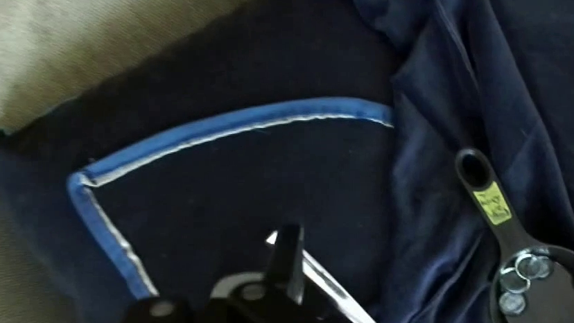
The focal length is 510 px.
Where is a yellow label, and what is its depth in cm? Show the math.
Pixel: (490, 196)
Edges: (485, 189), (503, 222)
Size in pixels = sqrt((503 - 485)**2 + (222 - 189)**2) = 38 px
Actual size ~ 2.6 cm
Distance = focal length * actual size / size in pixels = 510 * 2.6 / 38 = 34.9 cm
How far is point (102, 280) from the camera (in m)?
0.407
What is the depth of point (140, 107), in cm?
39.9
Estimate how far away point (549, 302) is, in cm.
36.0
